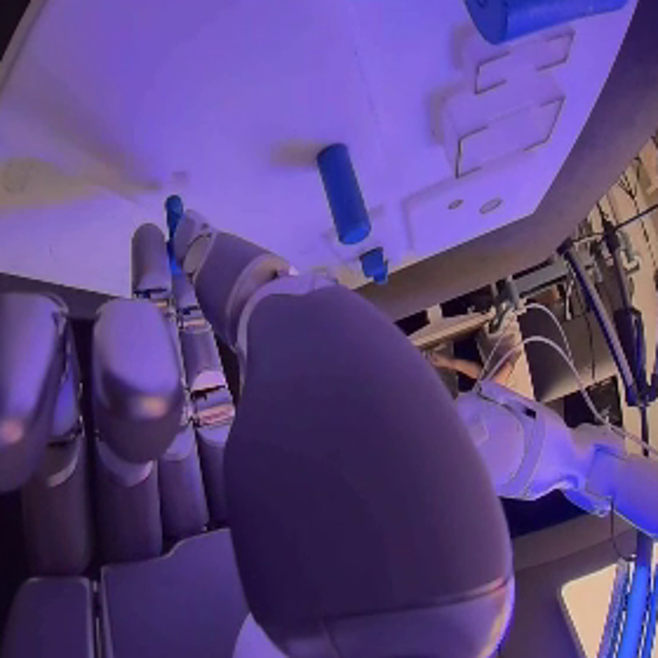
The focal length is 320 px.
Input: How much extra depth does the point at [497, 151] have over the point at [400, 17] in mm?
Output: Roughly 74 millimetres.
Input: Work out how far the point at [297, 191] is from the camera's viewpoint. Answer in mm.
Output: It's roughly 192 millimetres from the lens.
Input: I want to know how far the point at [454, 121] is from the camera. Answer in mm.
Output: It's roughly 154 millimetres from the lens.
Input: Between the point at [311, 189] and the point at [381, 48], which is at greater depth?
Output: That's the point at [311, 189].
Input: Estimate, in the real 3D scene, the distance from the point at [381, 48] to the point at [497, 151]. Answer in mm.
Output: It's about 103 millimetres.
Input: From the camera, how far is the point at [109, 12] in mm?
Output: It's roughly 63 millimetres from the lens.
Input: If I drew a straight line from the point at [311, 189] to the point at [109, 12], how long would it be in mm?
Output: I'd say 143 millimetres.
